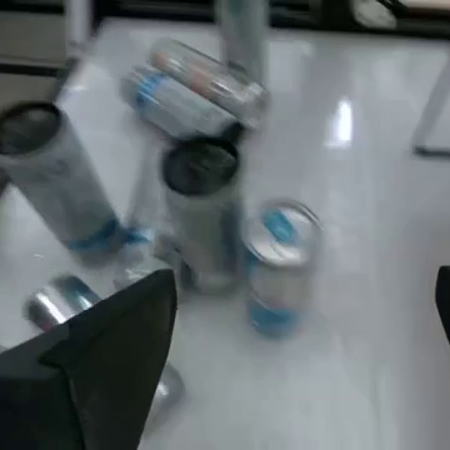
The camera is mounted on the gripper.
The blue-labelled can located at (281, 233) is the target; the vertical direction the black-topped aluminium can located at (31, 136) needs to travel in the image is down.
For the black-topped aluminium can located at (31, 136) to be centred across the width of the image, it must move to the right.
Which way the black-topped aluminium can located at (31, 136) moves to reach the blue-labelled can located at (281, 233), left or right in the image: right.
